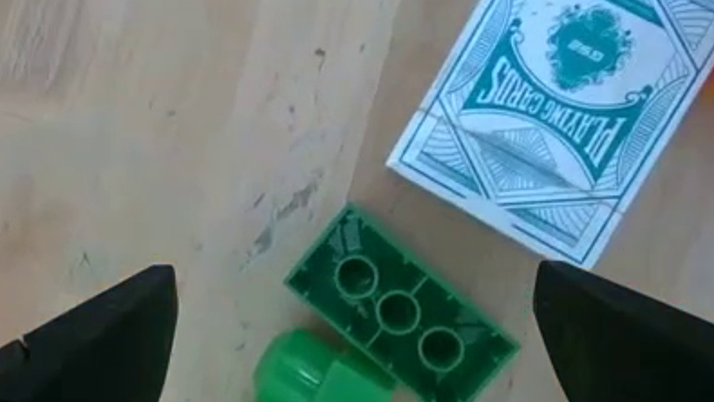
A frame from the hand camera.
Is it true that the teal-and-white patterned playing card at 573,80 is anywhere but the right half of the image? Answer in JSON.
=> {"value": "no"}
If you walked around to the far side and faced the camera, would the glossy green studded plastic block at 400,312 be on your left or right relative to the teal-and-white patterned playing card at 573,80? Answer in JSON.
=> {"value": "right"}
